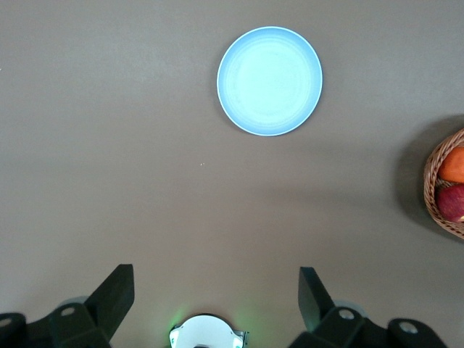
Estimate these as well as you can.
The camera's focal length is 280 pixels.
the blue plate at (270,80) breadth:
20.0 cm
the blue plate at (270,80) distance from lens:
54.7 cm
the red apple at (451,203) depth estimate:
51.0 cm
